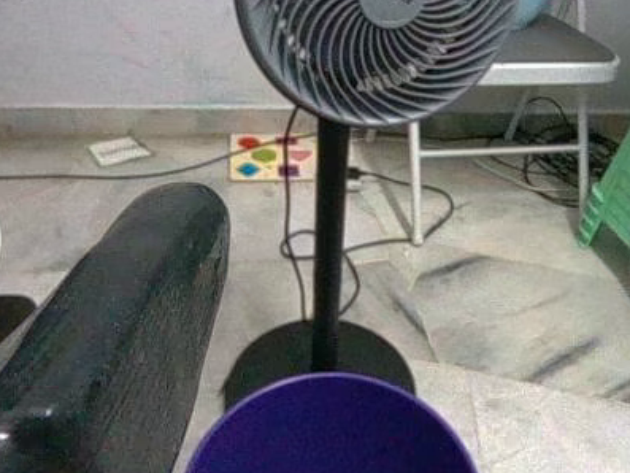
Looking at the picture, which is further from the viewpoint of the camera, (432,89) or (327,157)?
(327,157)

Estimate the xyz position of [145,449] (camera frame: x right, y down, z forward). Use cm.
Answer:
(-1.8, 2.3, 7.5)

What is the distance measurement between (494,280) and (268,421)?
0.663 metres

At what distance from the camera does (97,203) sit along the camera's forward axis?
1333 mm

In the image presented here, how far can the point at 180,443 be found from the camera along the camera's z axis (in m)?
0.090

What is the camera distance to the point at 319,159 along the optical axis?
755 millimetres

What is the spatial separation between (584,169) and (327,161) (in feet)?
2.588

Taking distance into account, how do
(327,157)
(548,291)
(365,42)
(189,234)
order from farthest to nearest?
(548,291) → (327,157) → (365,42) → (189,234)

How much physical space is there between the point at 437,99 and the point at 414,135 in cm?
66.5

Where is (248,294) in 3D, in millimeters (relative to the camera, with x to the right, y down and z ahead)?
(-114, 99, 1169)

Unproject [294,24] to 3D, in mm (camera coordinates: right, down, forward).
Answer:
(-18, -181, 544)

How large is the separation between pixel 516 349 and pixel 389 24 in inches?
28.53

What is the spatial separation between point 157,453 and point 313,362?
89.9 centimetres

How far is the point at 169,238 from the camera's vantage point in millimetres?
82

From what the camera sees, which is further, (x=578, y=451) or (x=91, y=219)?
(x=91, y=219)

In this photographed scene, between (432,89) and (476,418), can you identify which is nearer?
(432,89)

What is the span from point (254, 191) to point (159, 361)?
132.6 centimetres

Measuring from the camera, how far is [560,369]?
3.498 feet

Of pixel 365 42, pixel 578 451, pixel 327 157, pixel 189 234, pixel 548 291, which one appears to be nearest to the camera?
pixel 189 234

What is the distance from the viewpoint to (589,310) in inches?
45.94

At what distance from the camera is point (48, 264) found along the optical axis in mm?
1201

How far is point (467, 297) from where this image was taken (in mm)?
1182

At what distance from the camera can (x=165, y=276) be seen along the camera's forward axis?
2.97 inches
